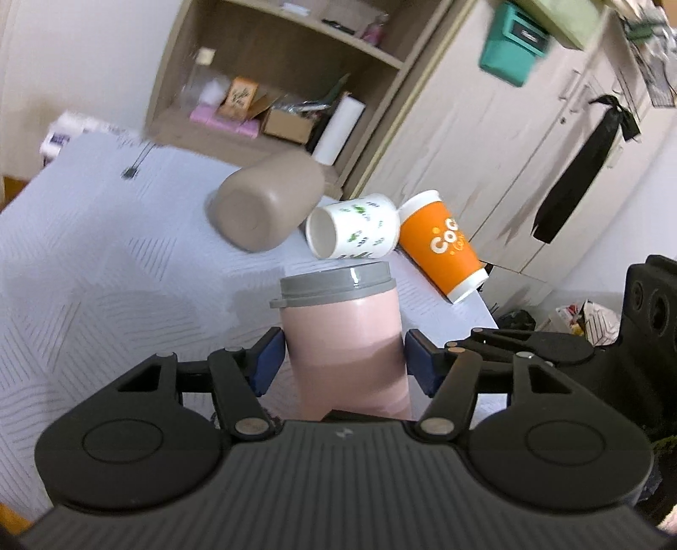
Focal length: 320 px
<question>How much is the distance from the pale blue bedspread seen at column 106, row 275 to the white leaf-print paper cup seen at column 353, row 226? Answer in inches. Just the number.</question>
<answer>9</answer>
<question>The white leaf-print paper cup seen at column 353, row 226 — how wide is it in reality? Answer in inches. Just the number.</question>
<answer>2</answer>
<question>Which is more close to camera, the beige cup seen at column 267, row 203 or the pale blue bedspread seen at column 106, row 275?</question>
<answer>pale blue bedspread</answer>
<question>I need the length of the white leaf-print paper cup seen at column 353, row 226. Answer in inches. Just the number.</question>
<answer>4</answer>
<question>The wooden shelf seen at column 296, row 85 or the orange paper cup seen at column 442, row 248, which one's closer?</question>
<answer>orange paper cup</answer>
